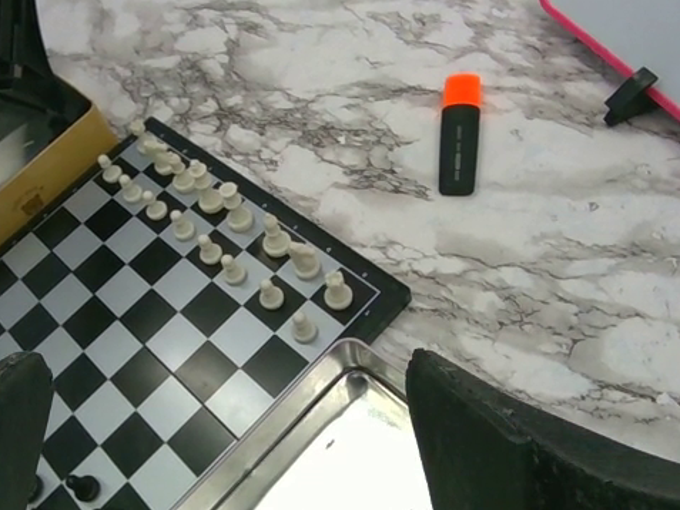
viewer distance to pixel (666, 22): 17.4 inches.
depth of pixel (121, 227): 18.0 inches.
distance from camera to pixel (156, 34): 24.1 inches.
pixel (528, 345) depth value: 15.2 inches.
depth to pixel (233, 452): 13.2 inches.
3D dist pixel (666, 22) to pixel (217, 161): 12.5 inches.
